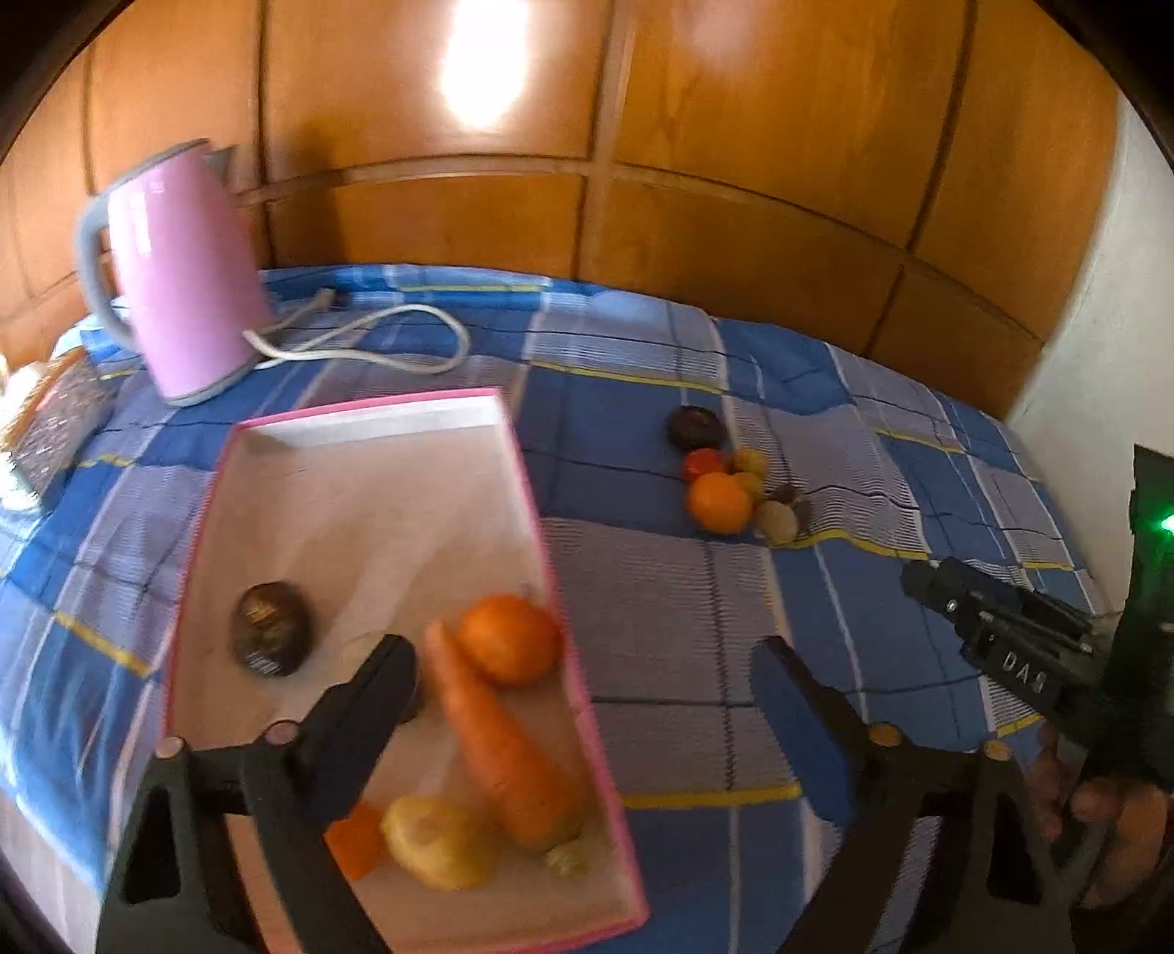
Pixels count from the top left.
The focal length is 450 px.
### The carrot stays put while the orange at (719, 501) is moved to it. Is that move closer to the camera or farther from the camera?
Closer

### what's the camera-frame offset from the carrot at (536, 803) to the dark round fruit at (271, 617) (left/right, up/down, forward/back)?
Left by 12.4 cm; up by 5.5 cm; forward by 2.9 cm

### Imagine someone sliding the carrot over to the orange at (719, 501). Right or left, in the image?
Right

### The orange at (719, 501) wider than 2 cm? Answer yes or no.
Yes

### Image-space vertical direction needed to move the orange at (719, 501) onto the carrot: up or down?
Down

